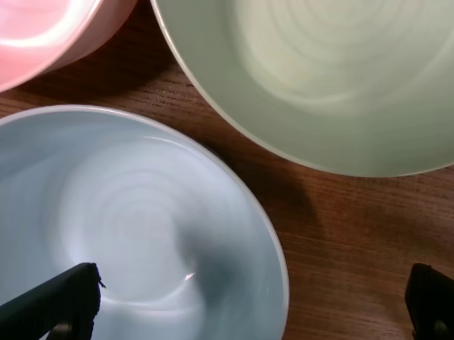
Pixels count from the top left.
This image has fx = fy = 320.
Q: How far is the pale pink bowl near <15, 31> beyond where the jaws currently end, along the gripper axis?
A: 66 millimetres
Q: Up-down offset from the TCP line to the pale pink bowl near <15, 31>, per the wrist camera?
A: 65 millimetres up
Q: Does the pale pink bowl near <15, 31> lie on the left-hand or right-hand side of the gripper?
A: left
